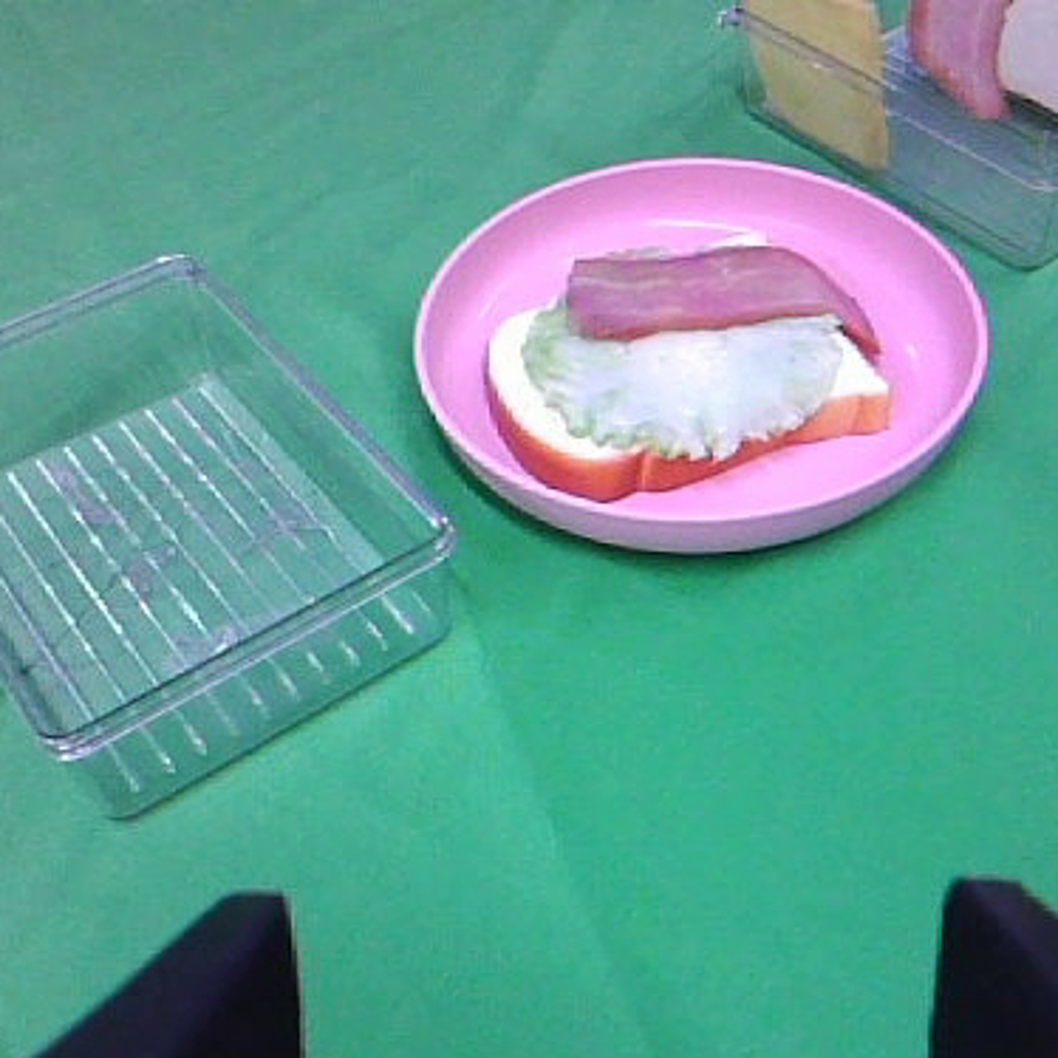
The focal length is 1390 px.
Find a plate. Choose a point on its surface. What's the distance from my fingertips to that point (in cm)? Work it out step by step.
Where the fingertips would meet: pixel (607, 983), depth ≈ 12.1 cm
Plate: pixel (680, 205), depth ≈ 58.6 cm
Forward = object depth − fingertip depth = 58.6 − 12.1 = 46.5 cm
Right of the fingertips ≈ 3.0 cm
Down from the fingertips ≈ -20.4 cm
Straight-line distance = √(forward² + right² + down²) = √(46.5² + 3.0² + (-20.4)²) = 50.9 cm
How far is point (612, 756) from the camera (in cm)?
43.0
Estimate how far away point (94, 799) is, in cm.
41.3
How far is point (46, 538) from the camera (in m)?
0.501
